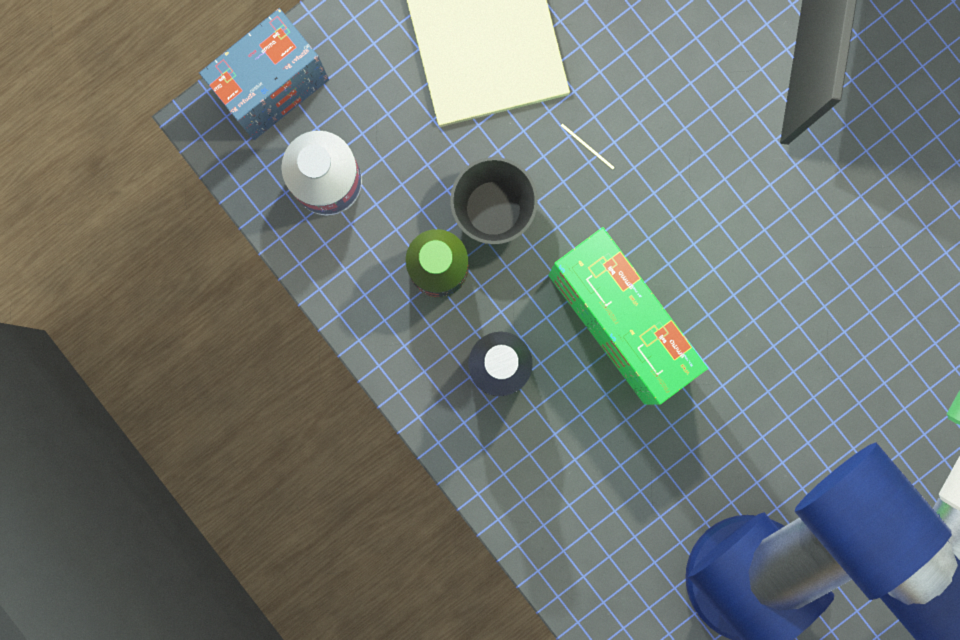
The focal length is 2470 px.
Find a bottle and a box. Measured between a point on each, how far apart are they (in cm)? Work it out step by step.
Bottle: at (321, 172), depth ≈ 224.9 cm
Box: at (626, 319), depth ≈ 223.3 cm
Gap across the image ≈ 30.7 cm
Depth gap = 224.9 - 223.3 = 1.6 cm
Distance = √(gap across the image² + depth gap²) = √(30.7² + 1.6²) = 30.7 cm
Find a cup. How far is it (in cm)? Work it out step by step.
Position in the image: (494, 200)
Edges: (450, 200), (537, 200)
Size in pixels = 537 - 450 = 87 px
Actual size ≈ 8.3 cm
Distance = focal length · actual size / size in pixels = 2470 · 8.3 / 87 = 235.6 cm
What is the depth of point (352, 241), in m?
2.45
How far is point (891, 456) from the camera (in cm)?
244.0
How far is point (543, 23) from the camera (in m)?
2.43
